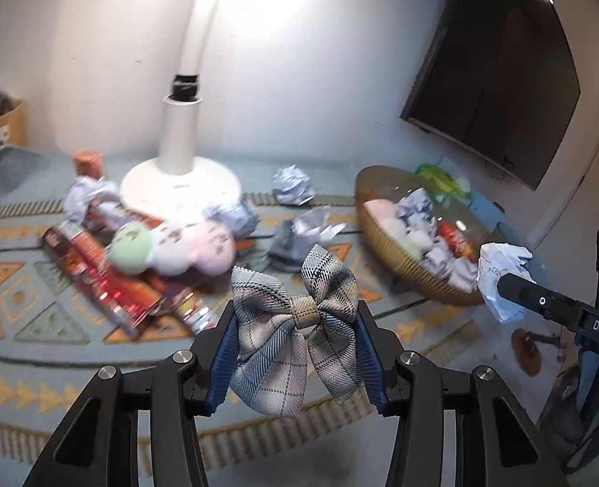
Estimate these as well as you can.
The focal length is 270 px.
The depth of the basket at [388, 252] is 26.8 centimeters.
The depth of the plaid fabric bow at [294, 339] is 10.6 centimeters.
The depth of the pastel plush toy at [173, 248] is 19.8 centimeters.
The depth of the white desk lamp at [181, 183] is 30.8 centimeters.
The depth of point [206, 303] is 22.4 centimeters.
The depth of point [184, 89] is 24.8 centimeters.
